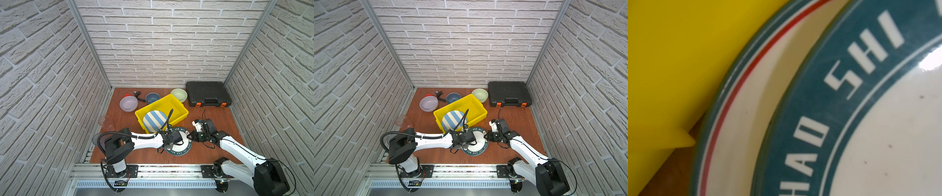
| sensor-to-pixel (819,87) distance | 9.8 centimetres |
| sensor-to-pixel (688,179) distance | 11.6 centimetres |
| sensor-to-pixel (756,123) distance | 10.7 centimetres |
| sensor-to-pixel (801,183) distance | 9.8 centimetres |
| sensor-to-pixel (775,94) distance | 10.7 centimetres |
| sensor-to-pixel (896,92) distance | 9.9 centimetres |
